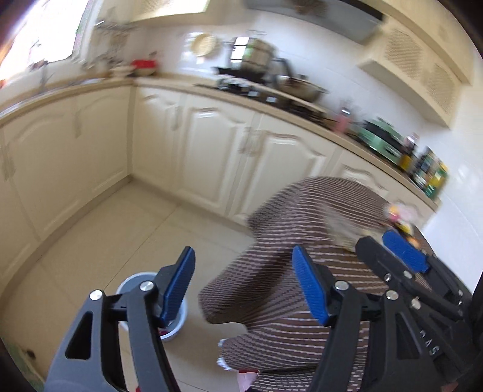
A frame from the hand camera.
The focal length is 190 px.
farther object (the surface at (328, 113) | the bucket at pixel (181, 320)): surface at (328, 113)
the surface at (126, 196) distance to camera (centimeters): 115.3
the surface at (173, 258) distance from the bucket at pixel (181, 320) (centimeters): 48.5
